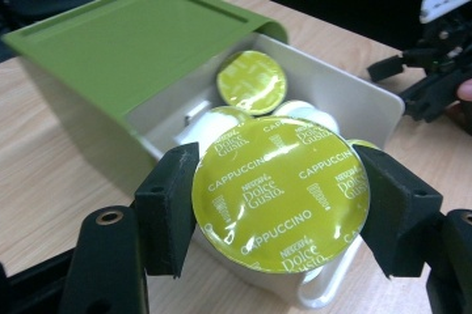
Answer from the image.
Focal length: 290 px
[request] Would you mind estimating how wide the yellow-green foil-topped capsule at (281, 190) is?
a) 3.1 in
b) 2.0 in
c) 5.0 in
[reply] b)
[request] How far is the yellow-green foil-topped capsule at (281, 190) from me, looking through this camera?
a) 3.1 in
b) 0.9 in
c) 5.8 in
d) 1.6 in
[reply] a)
